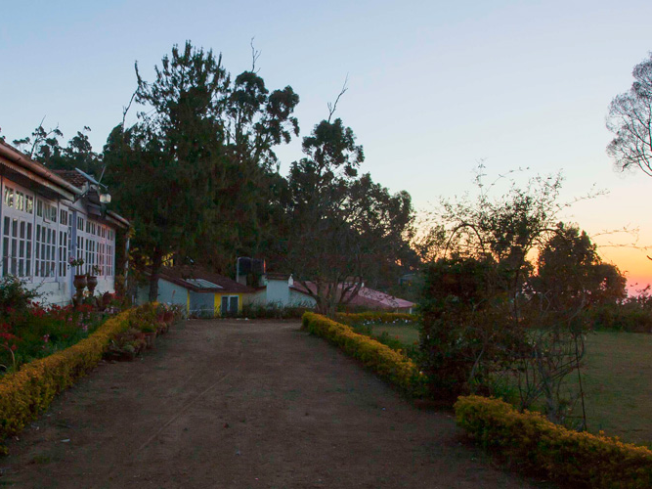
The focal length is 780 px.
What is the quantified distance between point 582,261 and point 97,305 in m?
9.72

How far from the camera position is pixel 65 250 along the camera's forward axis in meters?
16.6

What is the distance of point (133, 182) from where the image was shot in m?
30.1

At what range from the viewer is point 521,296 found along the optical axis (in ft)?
27.4

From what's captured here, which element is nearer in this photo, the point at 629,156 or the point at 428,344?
the point at 428,344

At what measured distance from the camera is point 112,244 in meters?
23.6

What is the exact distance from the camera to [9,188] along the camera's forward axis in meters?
11.9

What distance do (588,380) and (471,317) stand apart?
4436 millimetres

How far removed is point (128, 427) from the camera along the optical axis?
7382 mm

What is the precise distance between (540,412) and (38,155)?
4230cm

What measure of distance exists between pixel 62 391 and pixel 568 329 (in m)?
5.49

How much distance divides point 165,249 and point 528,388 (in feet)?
77.3

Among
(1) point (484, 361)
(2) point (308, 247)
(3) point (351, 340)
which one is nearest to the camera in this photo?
(1) point (484, 361)

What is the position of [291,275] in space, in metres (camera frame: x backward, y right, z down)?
(-43.09, -1.96, 1.69)

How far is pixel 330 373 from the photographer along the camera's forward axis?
1225 cm

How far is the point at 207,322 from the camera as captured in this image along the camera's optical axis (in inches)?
1035

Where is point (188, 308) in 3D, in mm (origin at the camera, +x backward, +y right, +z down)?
(-34607, -6205, 2871)

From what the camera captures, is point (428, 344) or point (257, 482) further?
point (428, 344)

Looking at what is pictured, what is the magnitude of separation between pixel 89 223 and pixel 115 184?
47.1 ft

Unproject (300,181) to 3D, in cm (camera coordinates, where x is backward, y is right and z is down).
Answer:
(-4460, -153, -357)

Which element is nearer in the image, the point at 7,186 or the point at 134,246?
the point at 7,186

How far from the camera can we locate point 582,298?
704cm

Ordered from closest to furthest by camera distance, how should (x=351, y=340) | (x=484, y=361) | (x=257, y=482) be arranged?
1. (x=257, y=482)
2. (x=484, y=361)
3. (x=351, y=340)
